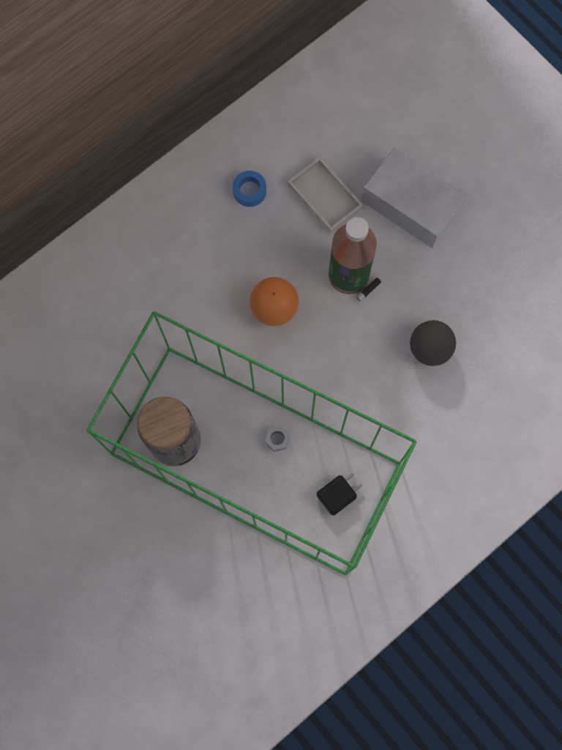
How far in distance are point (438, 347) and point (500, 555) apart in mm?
861

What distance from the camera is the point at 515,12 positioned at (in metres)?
2.469

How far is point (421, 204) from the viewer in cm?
151.5

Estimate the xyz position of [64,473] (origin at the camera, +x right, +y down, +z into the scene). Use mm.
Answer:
(-312, 142, 1475)

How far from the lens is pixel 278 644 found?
141.8 cm

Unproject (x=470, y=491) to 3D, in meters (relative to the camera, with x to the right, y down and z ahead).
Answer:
(0.273, 0.168, 1.466)

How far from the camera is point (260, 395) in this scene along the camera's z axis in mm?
1496

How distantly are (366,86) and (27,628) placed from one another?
3.173 feet

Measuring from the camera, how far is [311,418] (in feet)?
4.833

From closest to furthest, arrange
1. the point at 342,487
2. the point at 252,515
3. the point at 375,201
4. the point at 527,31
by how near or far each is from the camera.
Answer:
the point at 252,515 → the point at 342,487 → the point at 375,201 → the point at 527,31

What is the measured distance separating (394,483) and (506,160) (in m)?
0.598

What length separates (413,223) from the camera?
1.517 meters

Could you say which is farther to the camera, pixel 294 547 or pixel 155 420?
pixel 294 547

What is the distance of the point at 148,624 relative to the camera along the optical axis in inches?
56.09

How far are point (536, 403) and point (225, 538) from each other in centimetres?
49.4

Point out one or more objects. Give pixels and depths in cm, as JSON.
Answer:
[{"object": "nut", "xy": [274, 431], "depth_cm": 147.1}, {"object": "ball", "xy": [432, 343], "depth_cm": 145.1}]

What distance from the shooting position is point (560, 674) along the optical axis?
6.906 feet

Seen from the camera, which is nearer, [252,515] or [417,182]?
[252,515]
